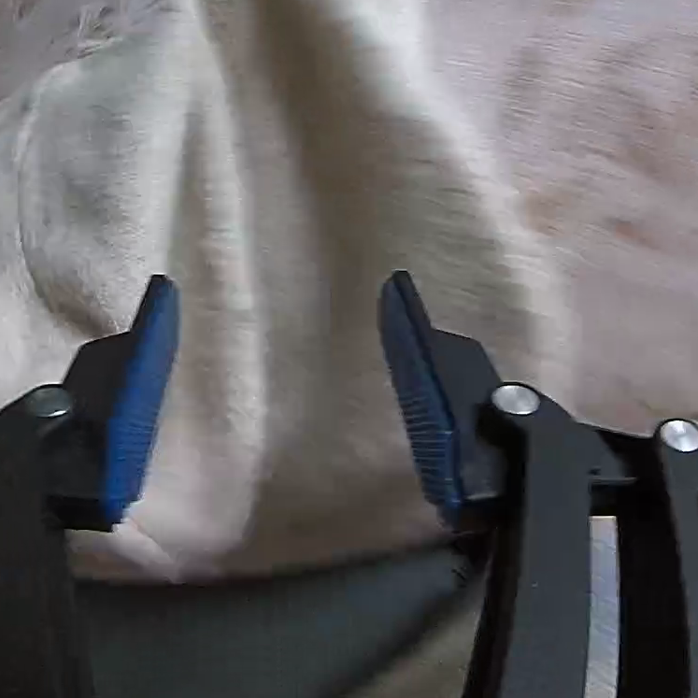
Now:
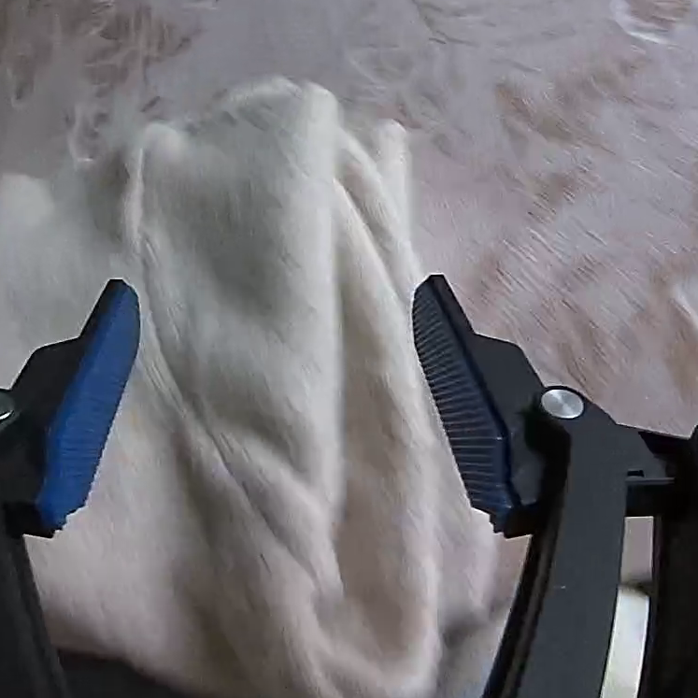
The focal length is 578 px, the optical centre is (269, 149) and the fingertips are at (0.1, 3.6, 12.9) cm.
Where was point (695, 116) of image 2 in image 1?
out of view
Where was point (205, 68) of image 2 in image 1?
out of view
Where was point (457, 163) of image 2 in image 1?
out of view
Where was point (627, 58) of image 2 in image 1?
out of view
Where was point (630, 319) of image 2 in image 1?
[683, 97]
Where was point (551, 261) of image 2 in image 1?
[589, 49]
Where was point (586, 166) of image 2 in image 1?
out of view
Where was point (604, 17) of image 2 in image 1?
out of view
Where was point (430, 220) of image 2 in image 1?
[451, 28]
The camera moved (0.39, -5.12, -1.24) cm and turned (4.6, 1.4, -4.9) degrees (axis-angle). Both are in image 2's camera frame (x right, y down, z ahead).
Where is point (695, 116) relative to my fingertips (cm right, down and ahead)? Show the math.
Same point in image 1: out of view, so can't triangulate
Depth by eye ≈ 18.8 cm
Right of the camera ≈ 17.4 cm
Down from the camera ≈ -1.4 cm
From the fingertips = (right, down, depth) − fingertips = (17.4, -1.4, 18.8) − (0.1, 3.6, 12.9) = (17.3, -5.0, 5.9) cm
Between the fingers? no
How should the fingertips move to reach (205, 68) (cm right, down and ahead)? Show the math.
Same point in image 1: out of view, so can't triangulate
Depth by eye ≈ 35.2 cm
Right of the camera = (x − centre x) × depth ÷ focal length = (205 − 269) × 35.2 ÷ 578 = -3.9 cm
Down from the camera = (y − centre y) × depth ÷ focal length = (68 − 149) × 35.2 ÷ 578 = -4.9 cm
From the fingertips = (right, down, depth) − fingertips = (-3.9, -4.9, 35.2) − (0.1, 3.6, 12.9) = (-4.0, -8.5, 22.3) cm
Between the fingers? no
